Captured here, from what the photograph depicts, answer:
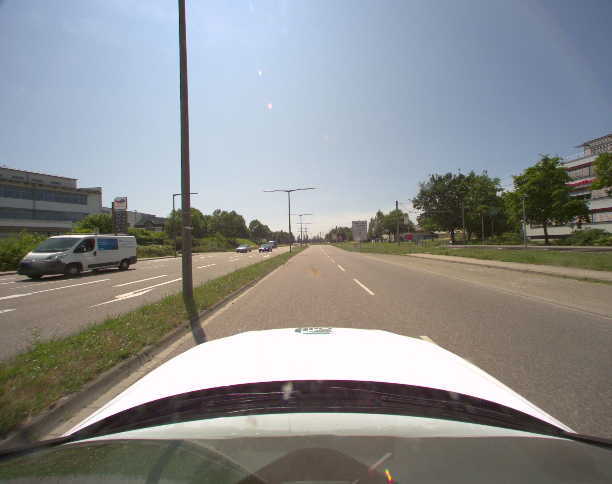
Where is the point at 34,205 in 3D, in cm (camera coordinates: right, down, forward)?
(-5296, -658, 4390)

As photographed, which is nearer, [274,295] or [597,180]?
[274,295]

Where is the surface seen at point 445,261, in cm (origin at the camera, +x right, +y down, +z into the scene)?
(898, 139, 1519)

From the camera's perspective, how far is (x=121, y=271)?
1359 centimetres

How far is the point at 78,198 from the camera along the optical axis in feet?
162

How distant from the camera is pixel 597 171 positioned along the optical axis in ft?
66.1

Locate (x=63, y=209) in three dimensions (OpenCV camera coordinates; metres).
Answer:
(-50.85, -6.38, 47.26)

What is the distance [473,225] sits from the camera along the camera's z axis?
44.7 meters

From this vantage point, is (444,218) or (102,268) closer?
(102,268)

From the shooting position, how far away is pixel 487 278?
8.85 metres

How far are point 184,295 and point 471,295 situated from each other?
7.64 m

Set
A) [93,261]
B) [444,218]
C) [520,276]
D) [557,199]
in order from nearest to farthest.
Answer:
[520,276]
[93,261]
[557,199]
[444,218]

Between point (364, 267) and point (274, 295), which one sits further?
point (364, 267)

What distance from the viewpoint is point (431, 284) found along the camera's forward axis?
814 cm

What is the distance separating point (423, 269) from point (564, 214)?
2579 cm

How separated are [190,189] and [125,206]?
26906mm

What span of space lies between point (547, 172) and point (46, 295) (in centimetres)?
4189

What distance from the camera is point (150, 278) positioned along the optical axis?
1047cm

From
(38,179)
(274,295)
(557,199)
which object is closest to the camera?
(274,295)

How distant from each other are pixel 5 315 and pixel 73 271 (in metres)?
7.95

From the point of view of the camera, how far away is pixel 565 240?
2427 cm

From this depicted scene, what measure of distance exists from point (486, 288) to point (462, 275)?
2.82 meters

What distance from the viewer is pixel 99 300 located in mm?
6396
